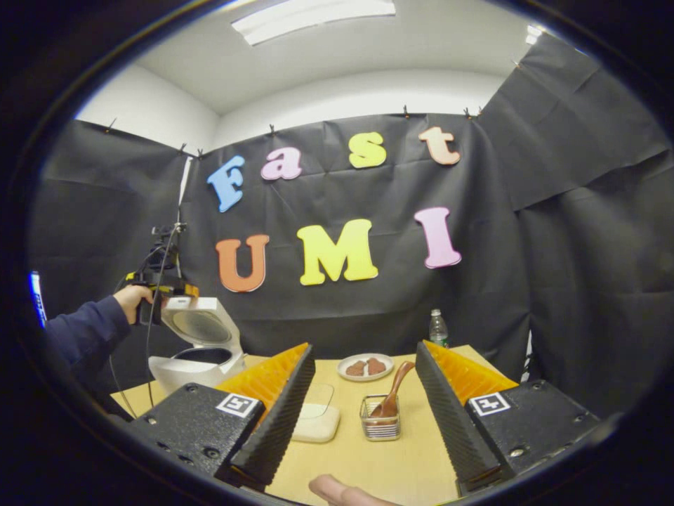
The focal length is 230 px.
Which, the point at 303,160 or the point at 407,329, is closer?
the point at 407,329

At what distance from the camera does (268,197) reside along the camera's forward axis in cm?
111.5

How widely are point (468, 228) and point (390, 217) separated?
1.241 feet

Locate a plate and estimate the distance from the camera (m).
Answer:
(365, 367), 0.721 m

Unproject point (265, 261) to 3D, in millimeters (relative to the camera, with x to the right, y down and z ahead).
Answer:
(-353, 47, 1065)

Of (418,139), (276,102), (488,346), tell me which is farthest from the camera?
(276,102)

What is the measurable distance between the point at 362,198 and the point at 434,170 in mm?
401

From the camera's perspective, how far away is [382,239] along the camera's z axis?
100.5 centimetres

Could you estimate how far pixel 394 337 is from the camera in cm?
91.9

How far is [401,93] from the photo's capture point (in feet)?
4.278

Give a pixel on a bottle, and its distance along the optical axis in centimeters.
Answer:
(437,328), 64.8 centimeters

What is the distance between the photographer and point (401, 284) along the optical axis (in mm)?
943

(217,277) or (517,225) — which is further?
(217,277)

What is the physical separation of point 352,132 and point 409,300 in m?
1.042

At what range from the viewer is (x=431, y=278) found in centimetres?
91.3

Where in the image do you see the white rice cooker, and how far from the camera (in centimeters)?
(193, 371), 35.6 centimeters

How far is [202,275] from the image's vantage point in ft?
3.531

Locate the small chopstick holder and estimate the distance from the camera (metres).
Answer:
[380, 426], 0.302 metres

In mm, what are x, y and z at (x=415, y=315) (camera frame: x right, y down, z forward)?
(342, 315, 913)

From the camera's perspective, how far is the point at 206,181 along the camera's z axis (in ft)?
3.855

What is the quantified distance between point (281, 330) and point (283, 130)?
127.5cm
